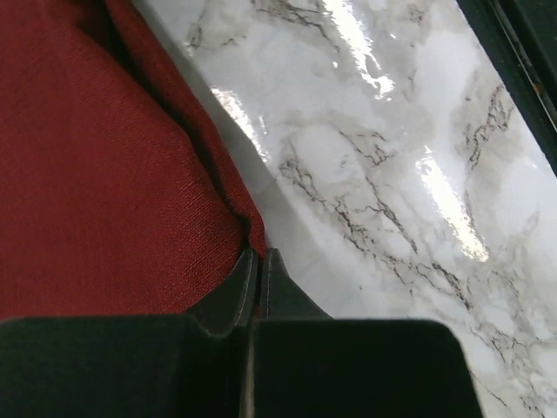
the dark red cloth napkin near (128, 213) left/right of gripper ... Left.
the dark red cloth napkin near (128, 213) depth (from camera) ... 19.0 centimeters.
